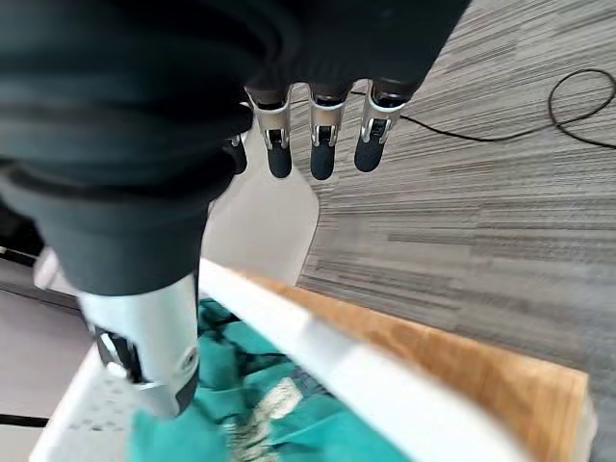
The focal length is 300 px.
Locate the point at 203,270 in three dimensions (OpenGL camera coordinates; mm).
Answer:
(-53, -15, -180)

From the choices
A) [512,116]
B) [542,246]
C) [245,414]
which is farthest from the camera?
[512,116]

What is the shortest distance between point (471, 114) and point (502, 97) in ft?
0.213

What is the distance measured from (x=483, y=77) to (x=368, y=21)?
864 mm

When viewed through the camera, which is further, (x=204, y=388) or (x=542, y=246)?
(x=542, y=246)

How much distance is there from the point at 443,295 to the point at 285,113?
54.6 centimetres

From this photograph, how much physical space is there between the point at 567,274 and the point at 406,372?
0.546 meters

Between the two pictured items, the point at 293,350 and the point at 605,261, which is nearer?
the point at 293,350

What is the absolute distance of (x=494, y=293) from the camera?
0.523 meters

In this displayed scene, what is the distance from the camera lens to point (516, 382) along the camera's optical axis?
0.432 feet

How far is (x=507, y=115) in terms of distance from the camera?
641 millimetres

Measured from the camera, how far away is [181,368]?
7.7cm

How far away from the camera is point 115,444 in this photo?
218 mm

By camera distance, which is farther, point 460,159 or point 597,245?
point 460,159

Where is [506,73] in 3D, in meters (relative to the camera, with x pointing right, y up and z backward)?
(0.483, 0.389, -0.684)

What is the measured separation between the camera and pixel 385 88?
121 millimetres

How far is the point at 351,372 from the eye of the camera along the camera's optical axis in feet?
0.315

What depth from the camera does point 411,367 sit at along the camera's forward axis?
0.292 feet

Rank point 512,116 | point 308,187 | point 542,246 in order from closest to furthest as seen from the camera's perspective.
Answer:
point 542,246 < point 512,116 < point 308,187

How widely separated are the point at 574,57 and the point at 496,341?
58.9 cm

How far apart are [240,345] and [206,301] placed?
0.039 m

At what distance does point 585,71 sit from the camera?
1.857ft

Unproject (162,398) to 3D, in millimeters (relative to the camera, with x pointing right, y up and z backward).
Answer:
(-34, -40, -80)
